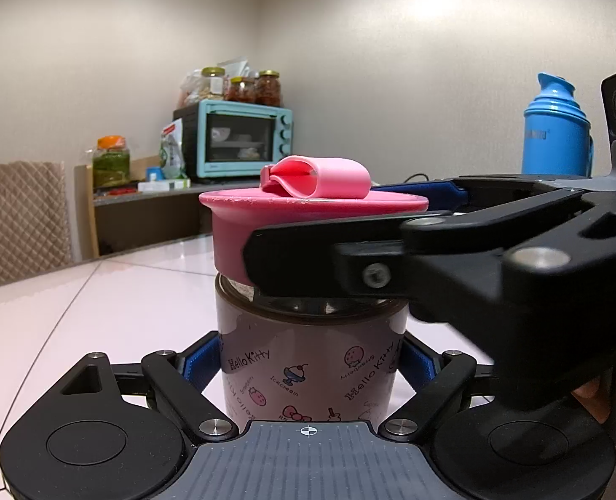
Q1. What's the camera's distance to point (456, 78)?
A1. 858 millimetres

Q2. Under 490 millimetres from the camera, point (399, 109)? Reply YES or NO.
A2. NO

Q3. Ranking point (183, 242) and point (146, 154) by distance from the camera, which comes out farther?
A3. point (146, 154)

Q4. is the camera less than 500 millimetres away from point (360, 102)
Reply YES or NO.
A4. NO

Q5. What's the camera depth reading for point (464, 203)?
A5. 144 millimetres

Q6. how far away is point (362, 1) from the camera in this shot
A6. 980 millimetres

